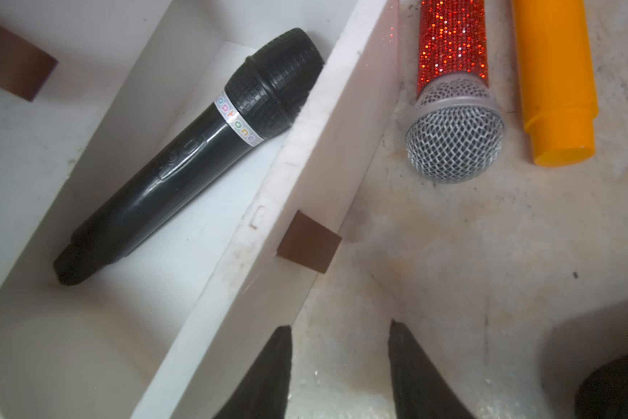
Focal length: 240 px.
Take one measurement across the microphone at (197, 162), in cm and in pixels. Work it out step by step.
Physical size ≈ 24.0 cm
Edges: (78, 283), (314, 45)
Apparent size = √((314 - 78)² + (283 - 45)²) = 335 px
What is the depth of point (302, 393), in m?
0.146
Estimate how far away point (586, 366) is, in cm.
11.8
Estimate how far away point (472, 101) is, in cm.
11.8
